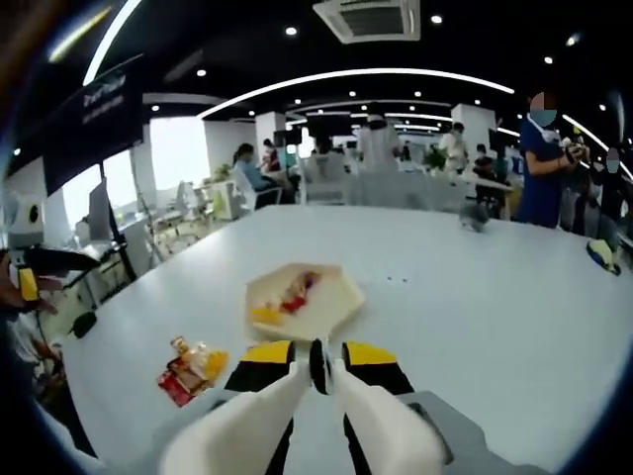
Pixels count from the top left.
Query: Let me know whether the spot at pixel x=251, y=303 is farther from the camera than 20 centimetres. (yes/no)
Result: yes
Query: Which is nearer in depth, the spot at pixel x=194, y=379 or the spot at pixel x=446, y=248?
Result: spot at pixel x=194, y=379
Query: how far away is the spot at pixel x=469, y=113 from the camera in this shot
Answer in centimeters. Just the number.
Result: 337.5
